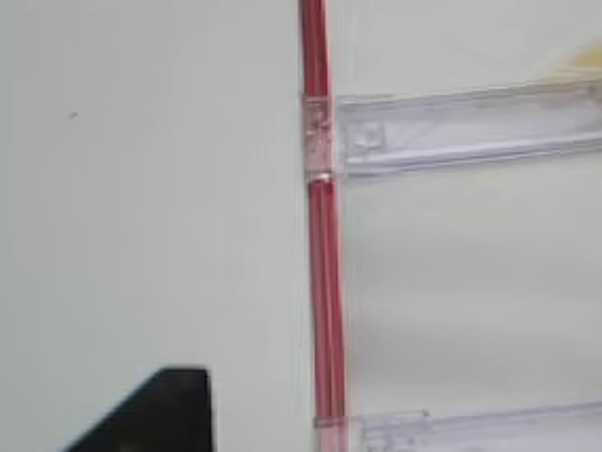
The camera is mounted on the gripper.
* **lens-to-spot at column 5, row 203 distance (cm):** 41.6
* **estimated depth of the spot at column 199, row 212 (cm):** 40.0
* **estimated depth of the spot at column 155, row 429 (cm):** 10.2
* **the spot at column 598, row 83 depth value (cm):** 40.4
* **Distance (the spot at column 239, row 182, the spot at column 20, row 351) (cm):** 9.9
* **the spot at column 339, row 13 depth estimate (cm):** 44.5
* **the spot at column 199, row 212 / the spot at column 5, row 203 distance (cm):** 7.6
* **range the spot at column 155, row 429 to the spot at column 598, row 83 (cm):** 33.9
